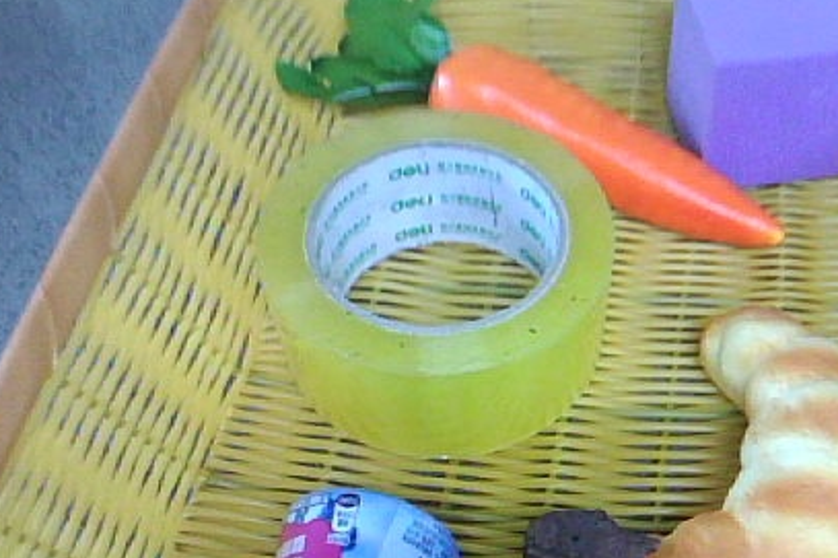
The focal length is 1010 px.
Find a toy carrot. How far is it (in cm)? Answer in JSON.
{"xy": [394, 54], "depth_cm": 38.0}
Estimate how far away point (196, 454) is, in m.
0.31
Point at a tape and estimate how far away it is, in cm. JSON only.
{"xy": [412, 178], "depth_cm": 34.4}
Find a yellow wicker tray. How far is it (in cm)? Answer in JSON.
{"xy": [138, 447], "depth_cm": 29.2}
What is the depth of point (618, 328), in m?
0.36
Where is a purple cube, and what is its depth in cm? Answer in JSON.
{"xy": [779, 40], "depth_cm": 34.6}
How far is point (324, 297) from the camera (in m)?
0.30
